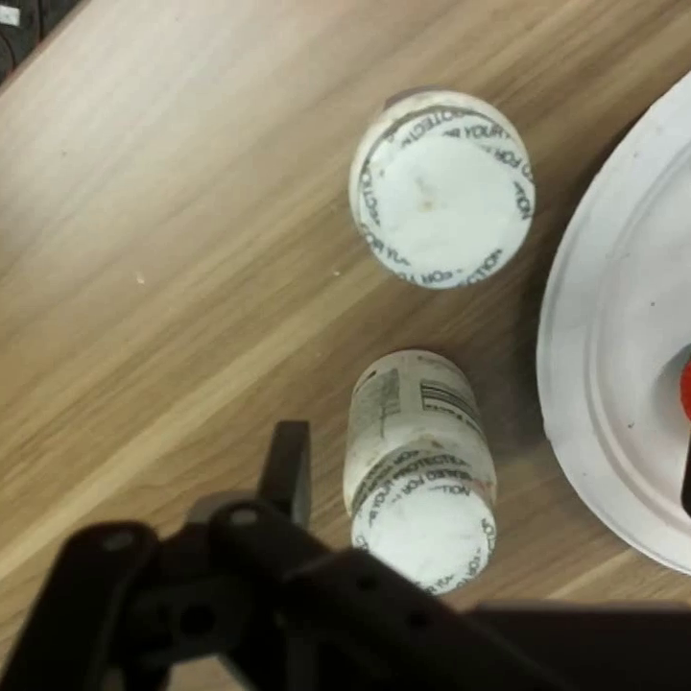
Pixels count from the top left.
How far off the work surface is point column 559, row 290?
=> approximately 2.2 centimetres
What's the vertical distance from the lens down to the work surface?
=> approximately 24.1 centimetres
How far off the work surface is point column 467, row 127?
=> approximately 8.4 centimetres
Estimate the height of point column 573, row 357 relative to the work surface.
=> approximately 2.0 centimetres
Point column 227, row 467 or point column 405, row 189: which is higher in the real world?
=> point column 405, row 189
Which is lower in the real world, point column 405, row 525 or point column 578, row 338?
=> point column 578, row 338
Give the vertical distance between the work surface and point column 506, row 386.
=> approximately 0.0 centimetres
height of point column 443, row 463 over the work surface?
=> approximately 7.6 centimetres
